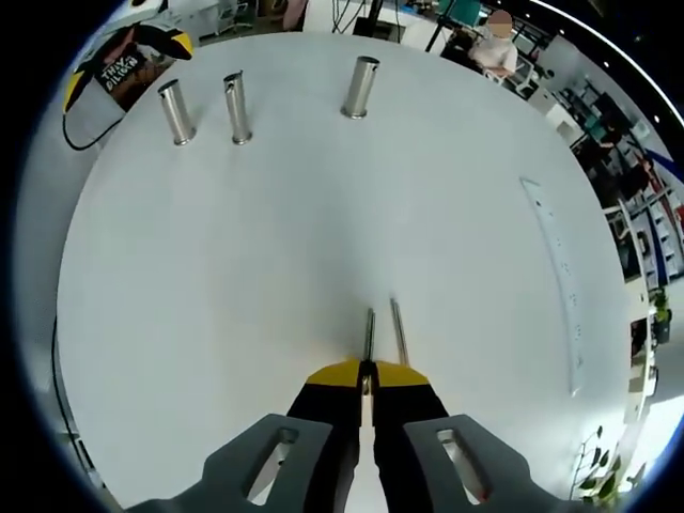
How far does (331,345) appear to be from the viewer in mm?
123

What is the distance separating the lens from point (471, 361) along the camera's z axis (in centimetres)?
13.6

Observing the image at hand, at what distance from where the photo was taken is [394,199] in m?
0.165

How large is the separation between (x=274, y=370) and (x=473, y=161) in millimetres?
266

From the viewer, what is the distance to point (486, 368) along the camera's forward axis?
13.7cm

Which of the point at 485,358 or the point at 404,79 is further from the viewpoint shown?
the point at 404,79

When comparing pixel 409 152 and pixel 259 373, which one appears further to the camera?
pixel 409 152

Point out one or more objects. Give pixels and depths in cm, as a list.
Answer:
- thin cotter pin [369, 333]: 12.8 cm

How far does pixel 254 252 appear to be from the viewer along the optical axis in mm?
130

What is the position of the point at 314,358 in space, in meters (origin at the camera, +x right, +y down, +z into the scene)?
(-0.022, 0.054, 0.118)

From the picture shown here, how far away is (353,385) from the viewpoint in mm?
84

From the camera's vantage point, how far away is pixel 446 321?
142mm

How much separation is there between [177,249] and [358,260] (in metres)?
0.123

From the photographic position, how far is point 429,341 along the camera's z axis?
13.5cm

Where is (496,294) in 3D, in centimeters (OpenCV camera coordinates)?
(11.5, 2.6, 15.9)

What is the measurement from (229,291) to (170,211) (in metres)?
0.083

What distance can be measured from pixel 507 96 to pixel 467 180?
1.752ft

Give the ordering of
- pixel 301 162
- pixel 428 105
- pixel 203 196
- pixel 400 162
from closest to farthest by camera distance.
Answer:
pixel 203 196
pixel 301 162
pixel 400 162
pixel 428 105
